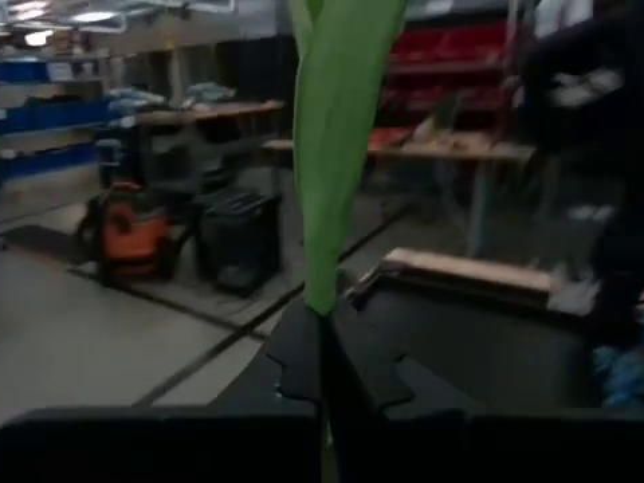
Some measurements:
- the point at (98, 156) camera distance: 4.00 metres.
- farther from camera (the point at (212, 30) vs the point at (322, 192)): The point at (212, 30).
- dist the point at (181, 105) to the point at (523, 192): 3.04 metres.
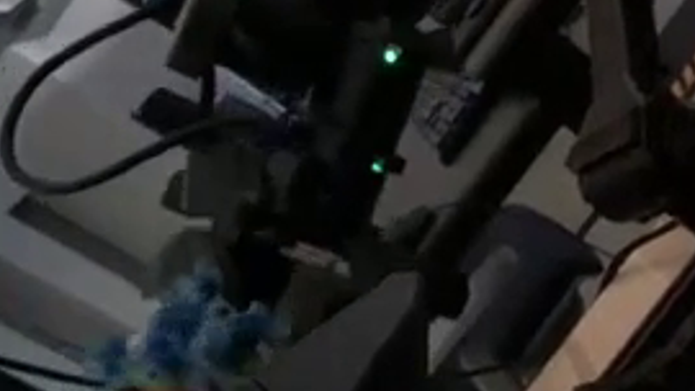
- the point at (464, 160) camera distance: 1.09 metres.
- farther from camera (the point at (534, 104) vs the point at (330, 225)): The point at (534, 104).
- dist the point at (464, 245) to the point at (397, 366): 0.98 metres.
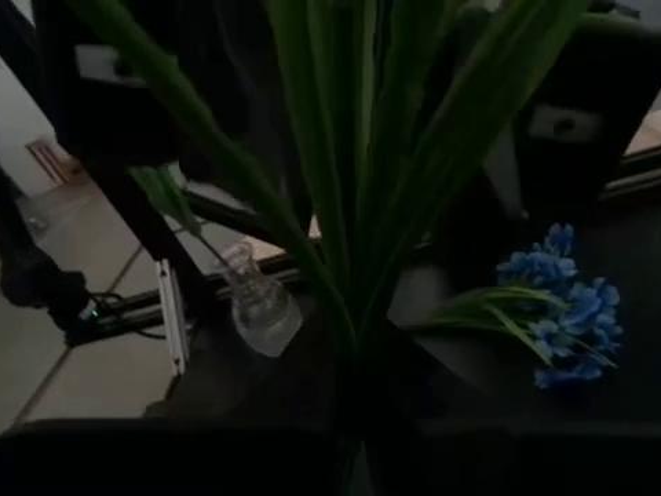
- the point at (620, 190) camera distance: 0.50 metres.
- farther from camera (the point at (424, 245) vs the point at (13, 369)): The point at (13, 369).
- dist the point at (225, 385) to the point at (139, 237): 0.22 metres.
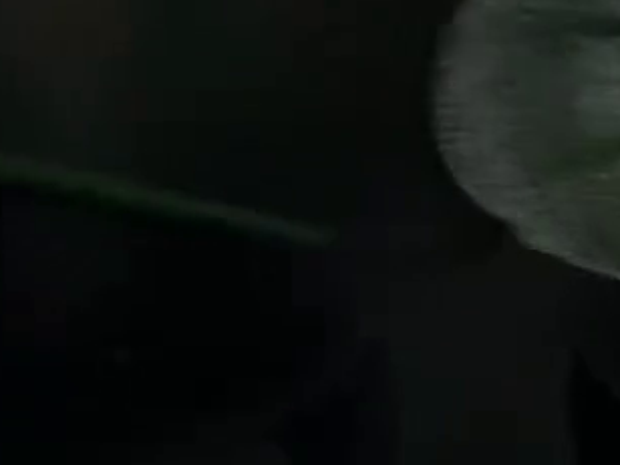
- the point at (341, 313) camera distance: 0.12 metres.
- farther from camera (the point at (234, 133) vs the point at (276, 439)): The point at (234, 133).
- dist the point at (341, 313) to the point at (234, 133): 0.04 metres.
